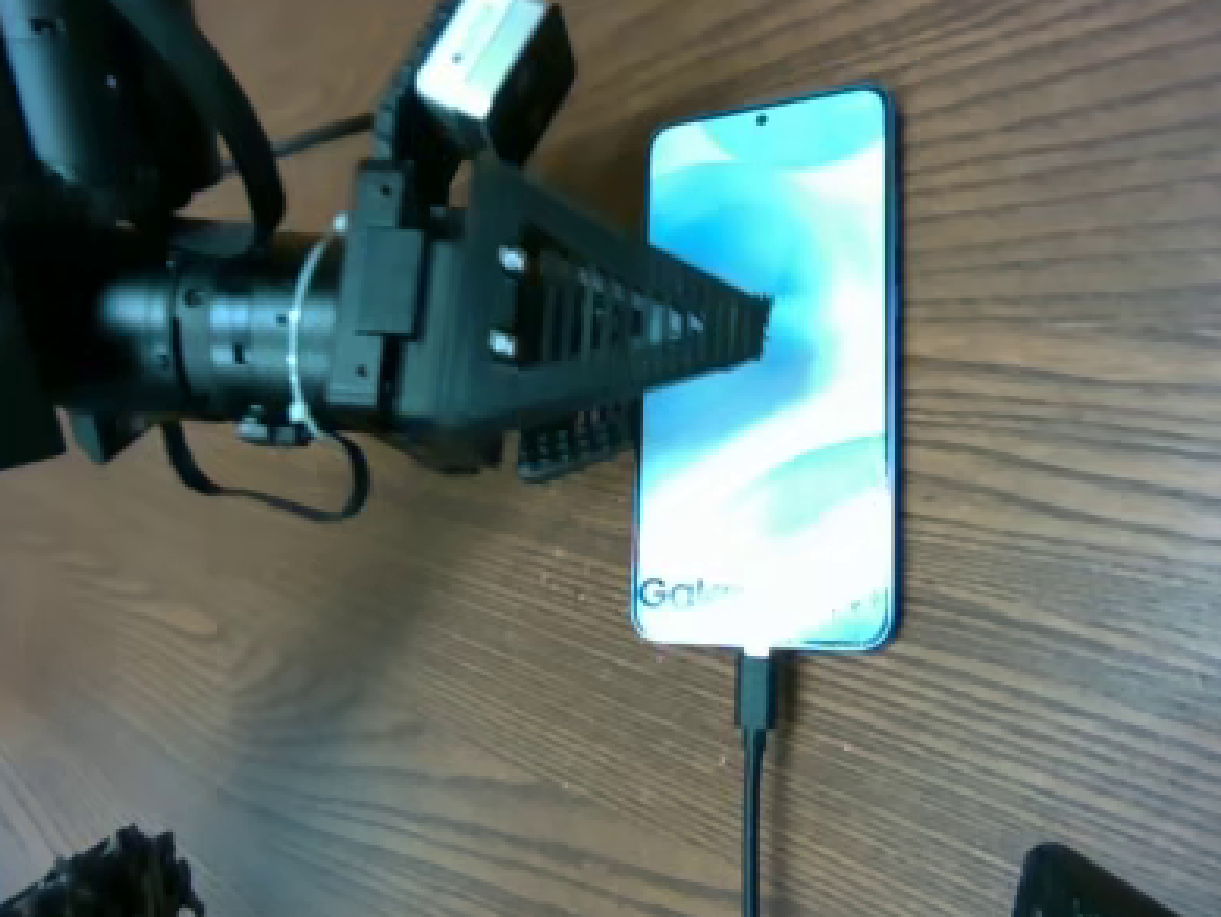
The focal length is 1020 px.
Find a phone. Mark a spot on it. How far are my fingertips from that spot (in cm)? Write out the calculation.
Where the fingertips would meet: pixel (606, 893), depth ≈ 9.5 cm
Phone: pixel (767, 434), depth ≈ 29.8 cm
Forward = object depth − fingertip depth = 29.8 − 9.5 = 20.3 cm
Right of the fingertips ≈ 4.7 cm
Down from the fingertips ≈ -5.9 cm
Straight-line distance = √(forward² + right² + down²) = √(20.3² + 4.7² + (-5.9)²) = 21.7 cm
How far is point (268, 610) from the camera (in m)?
0.505
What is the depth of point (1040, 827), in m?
0.242
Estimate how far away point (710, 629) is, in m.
0.303
